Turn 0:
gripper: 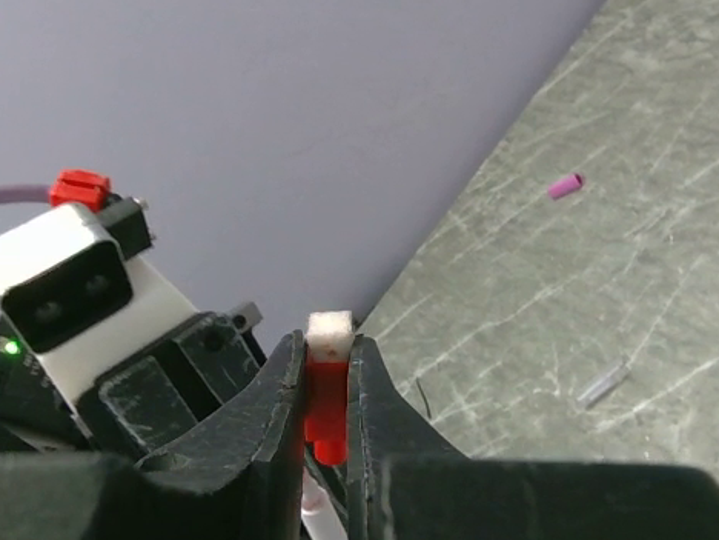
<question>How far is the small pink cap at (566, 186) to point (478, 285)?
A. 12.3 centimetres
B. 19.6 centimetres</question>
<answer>A. 12.3 centimetres</answer>
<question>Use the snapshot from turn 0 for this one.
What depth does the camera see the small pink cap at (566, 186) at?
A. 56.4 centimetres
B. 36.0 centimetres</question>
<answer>A. 56.4 centimetres</answer>
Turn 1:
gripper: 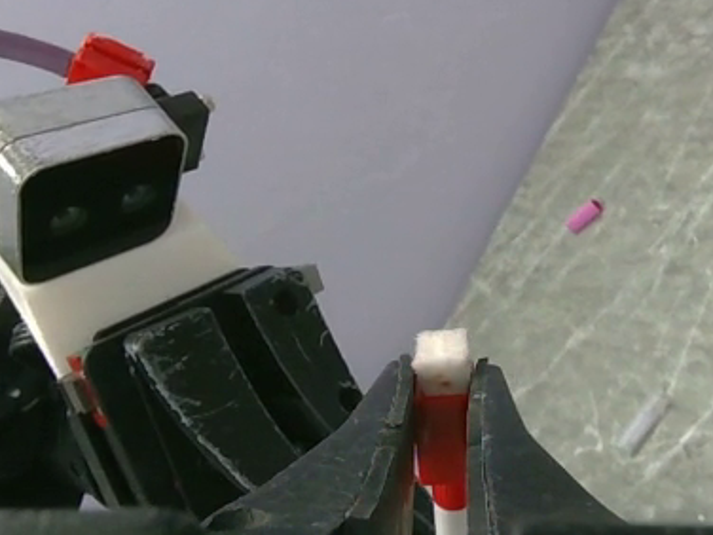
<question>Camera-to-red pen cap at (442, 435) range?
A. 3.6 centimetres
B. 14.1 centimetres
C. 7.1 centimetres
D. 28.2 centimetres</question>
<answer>B. 14.1 centimetres</answer>
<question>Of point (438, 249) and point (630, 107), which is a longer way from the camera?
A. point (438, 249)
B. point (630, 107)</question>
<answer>A. point (438, 249)</answer>
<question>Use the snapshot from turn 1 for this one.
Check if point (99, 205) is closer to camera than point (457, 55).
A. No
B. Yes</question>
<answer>B. Yes</answer>
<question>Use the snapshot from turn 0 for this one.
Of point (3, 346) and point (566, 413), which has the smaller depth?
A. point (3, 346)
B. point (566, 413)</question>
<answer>A. point (3, 346)</answer>
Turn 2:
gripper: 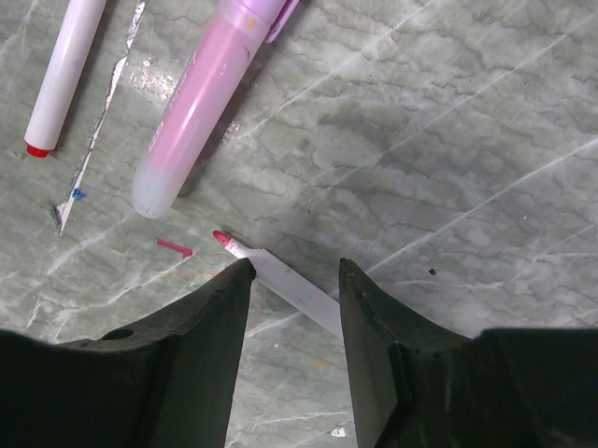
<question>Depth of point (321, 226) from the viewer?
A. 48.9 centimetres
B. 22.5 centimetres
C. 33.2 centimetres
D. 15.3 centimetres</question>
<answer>D. 15.3 centimetres</answer>
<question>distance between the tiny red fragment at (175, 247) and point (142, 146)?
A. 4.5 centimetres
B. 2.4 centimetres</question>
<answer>A. 4.5 centimetres</answer>
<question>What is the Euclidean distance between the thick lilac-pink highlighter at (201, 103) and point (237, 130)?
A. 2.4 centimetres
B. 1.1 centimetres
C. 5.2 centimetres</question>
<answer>A. 2.4 centimetres</answer>
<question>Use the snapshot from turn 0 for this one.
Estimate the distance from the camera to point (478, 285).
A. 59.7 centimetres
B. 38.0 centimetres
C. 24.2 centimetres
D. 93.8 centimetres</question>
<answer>A. 59.7 centimetres</answer>
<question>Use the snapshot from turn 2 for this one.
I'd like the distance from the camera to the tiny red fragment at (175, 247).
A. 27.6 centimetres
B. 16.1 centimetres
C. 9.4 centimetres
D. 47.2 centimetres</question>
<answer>B. 16.1 centimetres</answer>
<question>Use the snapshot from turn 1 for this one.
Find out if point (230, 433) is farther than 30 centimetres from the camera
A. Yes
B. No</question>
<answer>B. No</answer>
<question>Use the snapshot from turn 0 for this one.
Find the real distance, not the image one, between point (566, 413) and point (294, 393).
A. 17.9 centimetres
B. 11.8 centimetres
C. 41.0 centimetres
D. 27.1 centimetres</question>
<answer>C. 41.0 centimetres</answer>
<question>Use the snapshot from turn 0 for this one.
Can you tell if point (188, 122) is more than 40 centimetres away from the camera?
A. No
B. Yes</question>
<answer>B. Yes</answer>
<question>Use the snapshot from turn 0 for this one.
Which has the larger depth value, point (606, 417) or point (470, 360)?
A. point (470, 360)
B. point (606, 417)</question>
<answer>A. point (470, 360)</answer>
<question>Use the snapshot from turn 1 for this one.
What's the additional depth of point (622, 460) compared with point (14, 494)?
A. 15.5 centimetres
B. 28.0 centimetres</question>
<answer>A. 15.5 centimetres</answer>
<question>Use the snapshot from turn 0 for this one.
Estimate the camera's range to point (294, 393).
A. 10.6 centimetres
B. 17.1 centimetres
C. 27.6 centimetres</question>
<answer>A. 10.6 centimetres</answer>
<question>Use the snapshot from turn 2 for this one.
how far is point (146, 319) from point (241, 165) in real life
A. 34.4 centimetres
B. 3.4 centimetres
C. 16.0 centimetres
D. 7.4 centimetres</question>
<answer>D. 7.4 centimetres</answer>
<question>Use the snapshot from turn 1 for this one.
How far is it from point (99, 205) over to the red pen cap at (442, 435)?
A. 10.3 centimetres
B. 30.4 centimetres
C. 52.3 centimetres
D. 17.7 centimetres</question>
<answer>A. 10.3 centimetres</answer>
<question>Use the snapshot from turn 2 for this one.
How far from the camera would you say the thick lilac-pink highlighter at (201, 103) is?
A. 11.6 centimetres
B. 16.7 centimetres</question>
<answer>A. 11.6 centimetres</answer>
